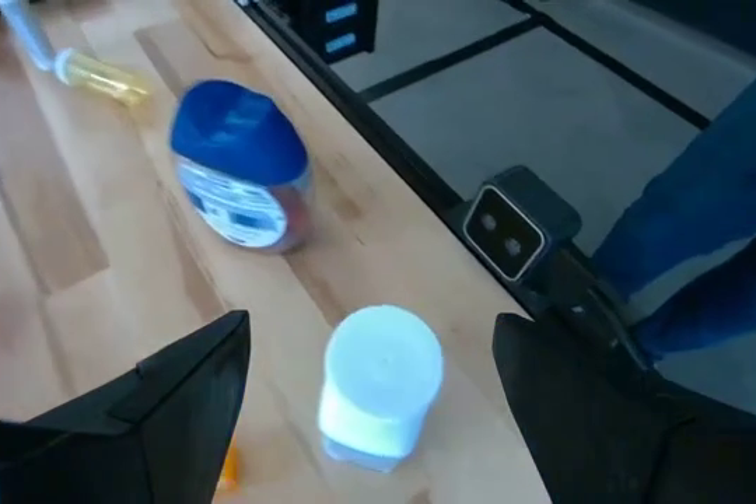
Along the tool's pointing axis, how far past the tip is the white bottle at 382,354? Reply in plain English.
Roughly 3.4 cm.

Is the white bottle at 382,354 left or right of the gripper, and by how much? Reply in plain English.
It comes to 0.4 cm right.

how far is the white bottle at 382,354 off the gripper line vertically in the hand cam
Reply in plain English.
Target offset 2.7 cm down.

